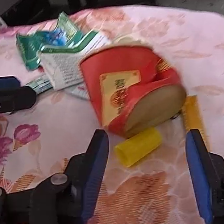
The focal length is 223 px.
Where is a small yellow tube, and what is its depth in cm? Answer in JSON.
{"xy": [138, 148], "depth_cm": 13.4}
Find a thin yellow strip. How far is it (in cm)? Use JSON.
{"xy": [196, 119], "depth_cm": 16.0}
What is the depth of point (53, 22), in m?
0.276
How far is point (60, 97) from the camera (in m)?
0.179
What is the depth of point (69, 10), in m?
1.303
